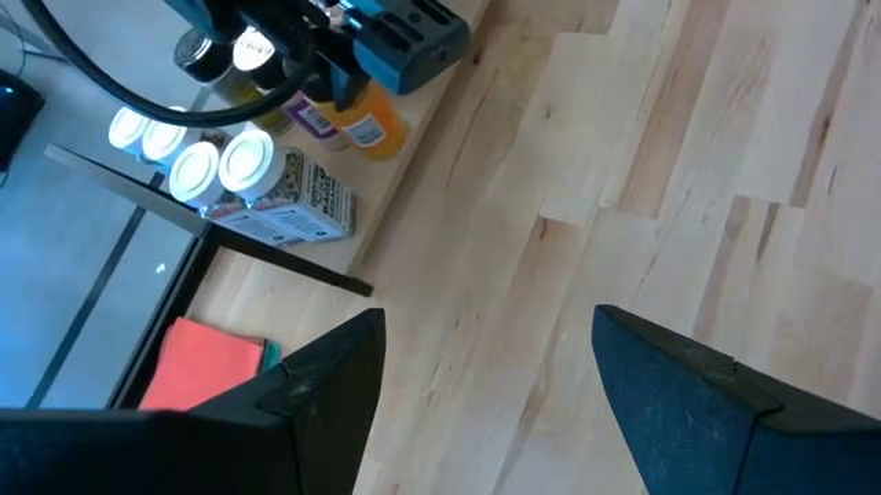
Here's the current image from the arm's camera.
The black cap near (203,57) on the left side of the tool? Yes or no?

Yes.

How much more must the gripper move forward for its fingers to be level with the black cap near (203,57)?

11.1 inches.

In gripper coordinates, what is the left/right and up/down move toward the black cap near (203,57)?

Left 7.9 inches / up 3.2 inches.

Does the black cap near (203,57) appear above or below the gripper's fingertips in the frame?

Above.

